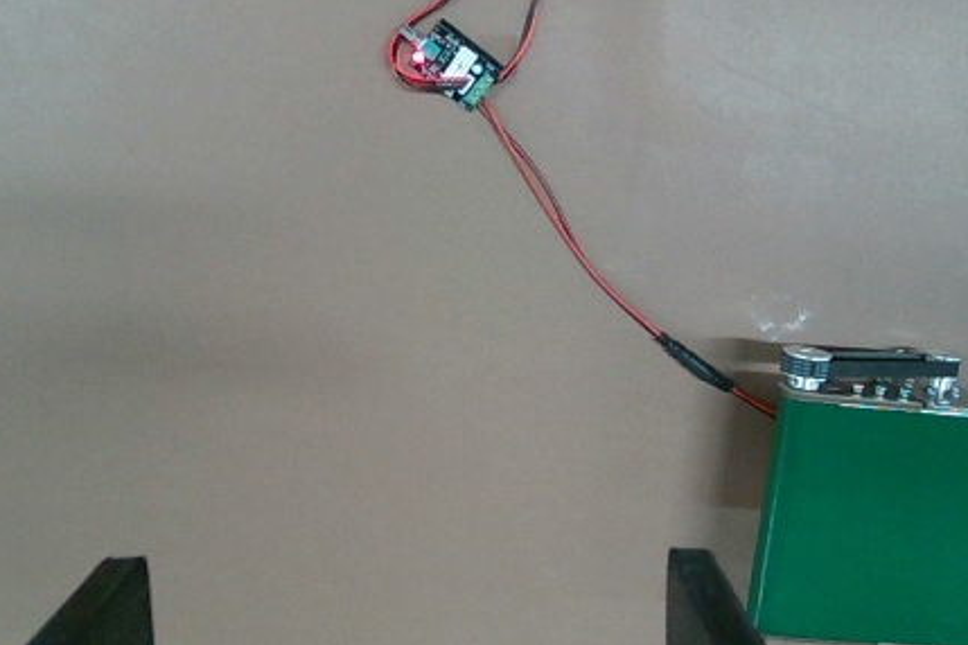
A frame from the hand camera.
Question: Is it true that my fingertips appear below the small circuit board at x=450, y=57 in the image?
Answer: yes

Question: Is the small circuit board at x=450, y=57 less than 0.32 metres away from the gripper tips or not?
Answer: no

